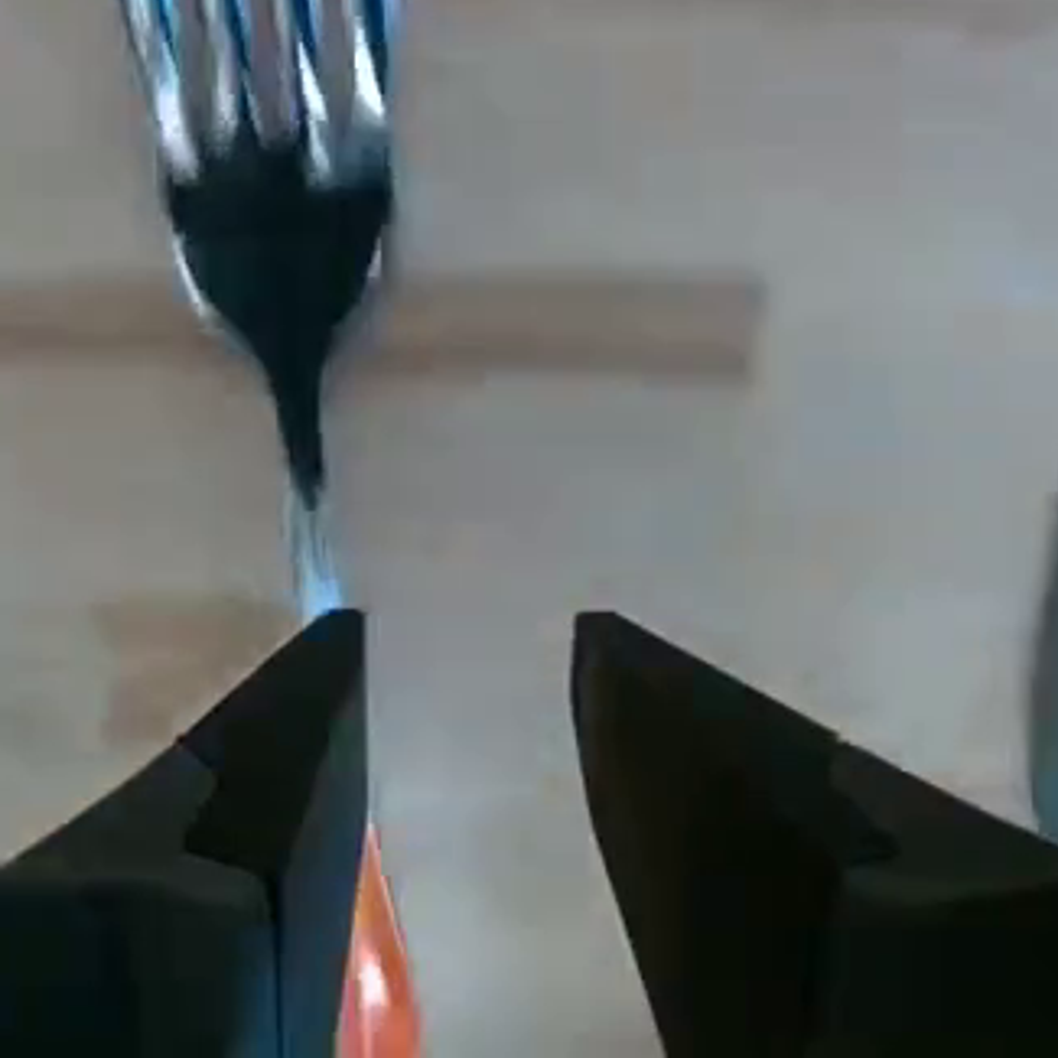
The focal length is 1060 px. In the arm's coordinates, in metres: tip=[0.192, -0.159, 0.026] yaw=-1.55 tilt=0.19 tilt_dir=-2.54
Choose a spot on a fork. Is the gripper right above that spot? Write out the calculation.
Fork: at (278, 112)
Where the gripper would land: (447, 529)
Gap right in the picture ≈ -0.018 m
Gap up in the picture ≈ 0.051 m
Picture right, in the arm's axes = (cos(yaw), sin(yaw)) = (cos(-1.55), sin(-1.55)) = (0.021, -1.000)
Picture up, in the arm's axes = (-sin(yaw), cos(yaw)) = (1.000, 0.021)
Move = gap right × picture right + gap up × picture up = -0.018 × (0.021, -1.000) + 0.051 × (1.000, 0.021) = (0.051, 0.019) m
Goal = tip + move = (0.192, -0.159) + (0.051, 0.019) = (0.243, -0.140) m
Distance to move = √(0.051² + 0.019²) = 0.054 m
Lined up (within 0.02 m)? 0.054 ≥ 0.02, so no
